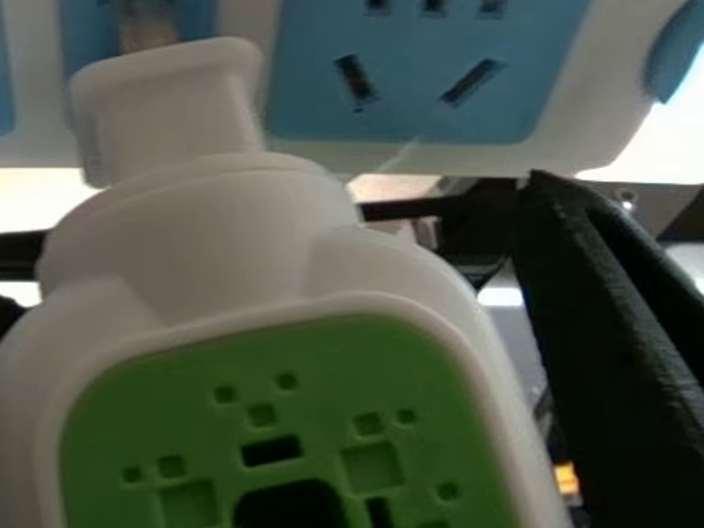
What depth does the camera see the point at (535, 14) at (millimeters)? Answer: 131 mm
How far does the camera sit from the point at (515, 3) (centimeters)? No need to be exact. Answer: 13 cm
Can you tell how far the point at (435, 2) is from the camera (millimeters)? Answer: 127 mm
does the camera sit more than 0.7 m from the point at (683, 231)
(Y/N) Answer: N
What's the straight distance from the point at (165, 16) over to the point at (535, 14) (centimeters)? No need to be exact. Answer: 5 cm
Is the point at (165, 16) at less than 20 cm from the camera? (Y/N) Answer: Y
